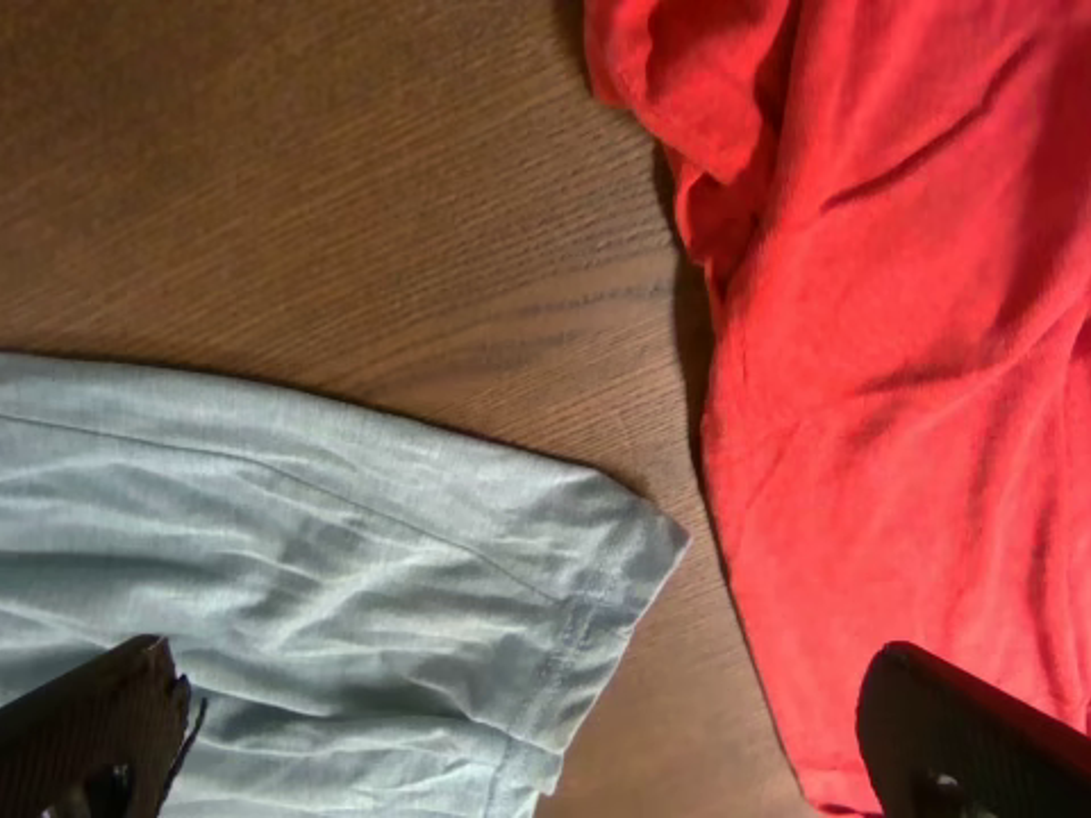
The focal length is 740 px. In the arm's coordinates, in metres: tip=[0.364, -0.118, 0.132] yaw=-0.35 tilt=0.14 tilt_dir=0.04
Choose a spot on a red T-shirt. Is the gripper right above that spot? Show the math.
Red T-shirt: pixel (964, 167)
Spot straight below the gripper: (465, 355)
Error right in the picture ≈ 0.142 m
Error up in the picture ≈ 0.055 m
Picture right, in the arm's axes = (cos(yaw), sin(yaw)) = (cos(-0.35), sin(-0.35)) = (0.939, -0.343)
Picture up, in the arm's axes = (-sin(yaw), cos(yaw)) = (0.343, 0.939)
Move = error right × picture right + error up × picture up = 0.142 × (0.939, -0.343) + 0.055 × (0.343, 0.939) = (0.152, 0.003) m
New position = tip + move = (0.364, -0.118) + (0.152, 0.003) = (0.516, -0.115) m
Distance to move = √(0.152² + 0.003²) = 0.152 m
Lined up (within 0.02 m)? 0.152 ≥ 0.02, so no
